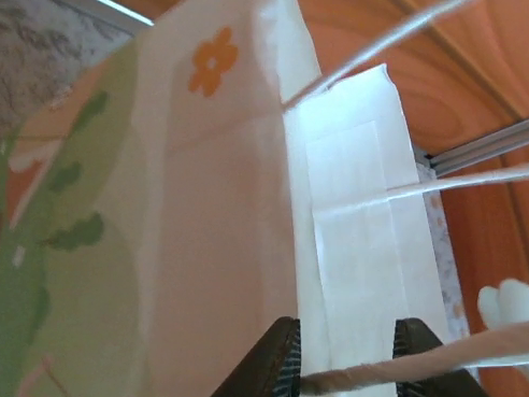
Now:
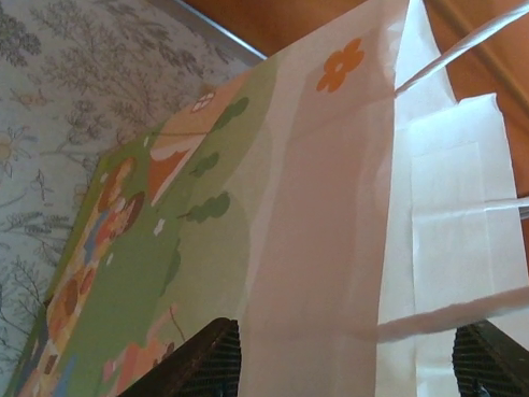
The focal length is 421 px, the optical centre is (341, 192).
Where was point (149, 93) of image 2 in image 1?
[11, 86]
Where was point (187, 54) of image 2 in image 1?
[56, 33]
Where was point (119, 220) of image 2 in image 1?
out of view
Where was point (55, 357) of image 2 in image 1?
out of view
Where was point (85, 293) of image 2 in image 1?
out of view
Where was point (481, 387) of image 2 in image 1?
on the gripper
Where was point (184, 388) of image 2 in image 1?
on the gripper
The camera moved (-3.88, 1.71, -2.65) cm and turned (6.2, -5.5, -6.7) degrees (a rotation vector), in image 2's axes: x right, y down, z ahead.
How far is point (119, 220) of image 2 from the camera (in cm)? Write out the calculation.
Match in image 1: out of view, so can't triangulate
Estimated depth ≈ 24.1 cm
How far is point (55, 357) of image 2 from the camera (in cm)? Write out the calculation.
Match in image 1: out of view, so can't triangulate
Estimated depth ≈ 21.2 cm
